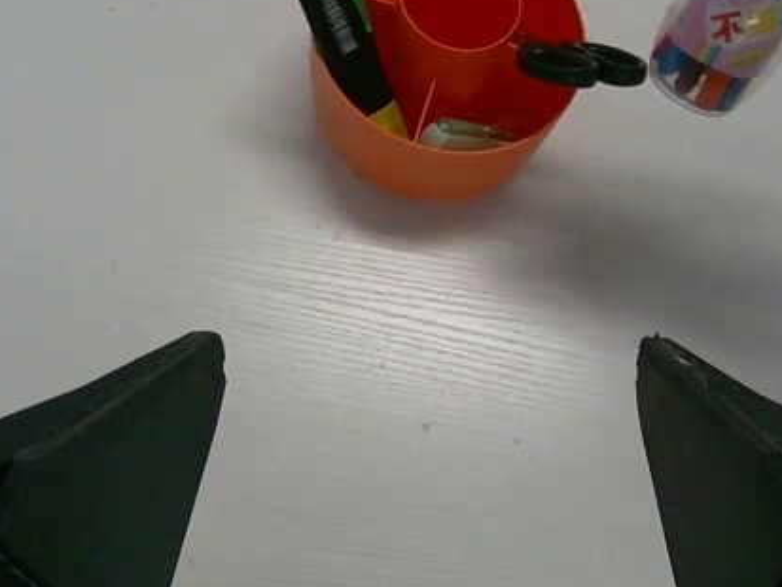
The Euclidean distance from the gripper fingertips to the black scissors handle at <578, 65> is twenty-five centimetres.
